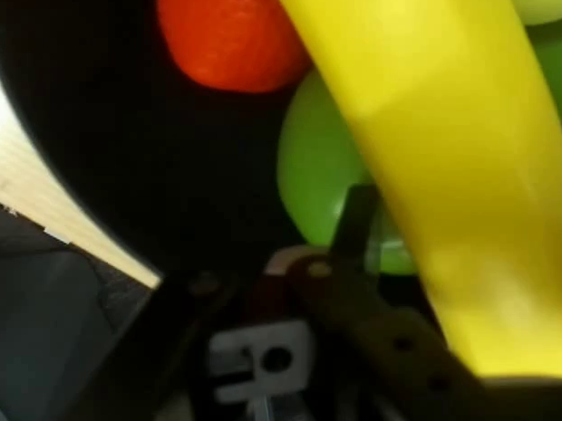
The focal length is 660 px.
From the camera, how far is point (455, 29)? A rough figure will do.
12 centimeters from the camera.
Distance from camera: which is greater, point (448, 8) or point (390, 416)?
I'd go with point (448, 8).
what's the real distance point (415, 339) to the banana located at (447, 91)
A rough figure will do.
About 5 centimeters apart.
